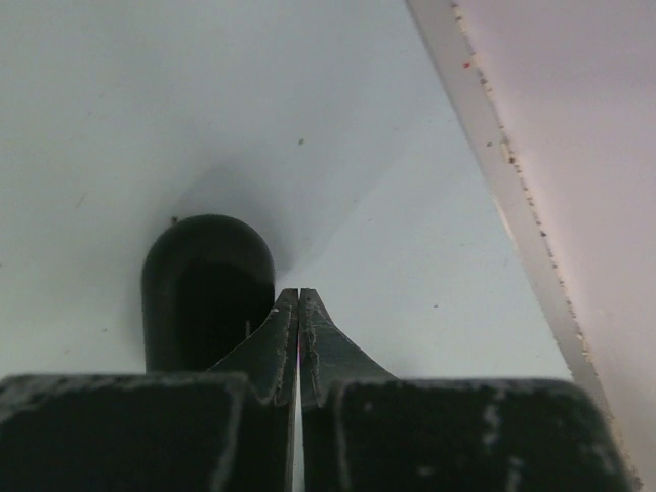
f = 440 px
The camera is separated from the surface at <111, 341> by 13 centimeters.
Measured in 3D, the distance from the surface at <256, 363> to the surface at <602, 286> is 24 centimeters.
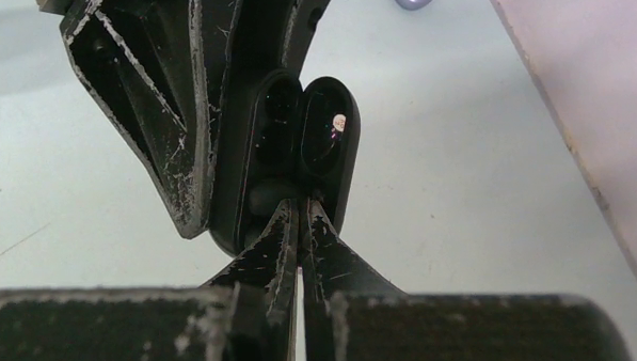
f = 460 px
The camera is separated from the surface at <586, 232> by 60 centimeters.
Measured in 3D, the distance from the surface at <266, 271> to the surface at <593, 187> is 67 centimeters.
